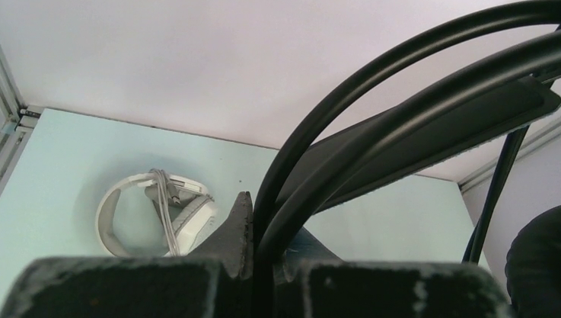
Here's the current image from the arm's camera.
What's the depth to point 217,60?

0.612 meters

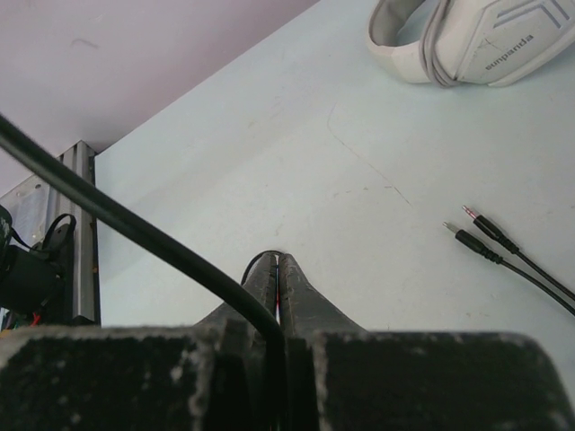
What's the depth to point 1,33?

0.522 meters

